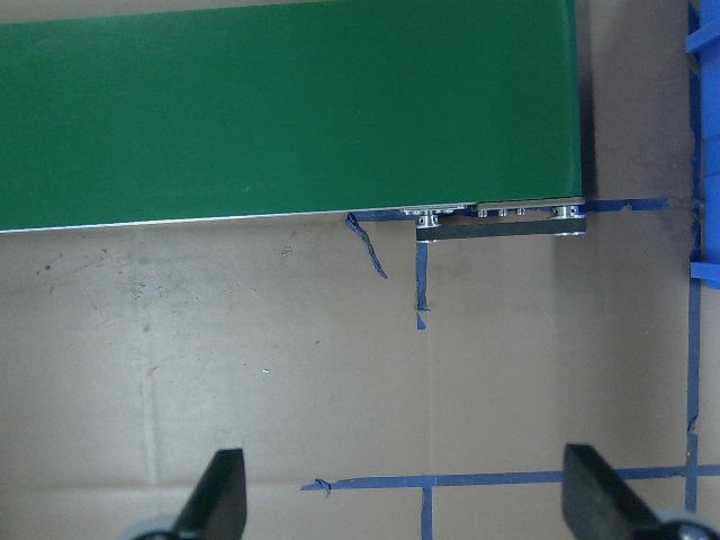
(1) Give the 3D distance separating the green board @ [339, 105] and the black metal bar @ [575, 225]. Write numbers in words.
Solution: nineteen centimetres
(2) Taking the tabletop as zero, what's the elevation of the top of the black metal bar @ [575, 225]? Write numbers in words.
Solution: seven centimetres
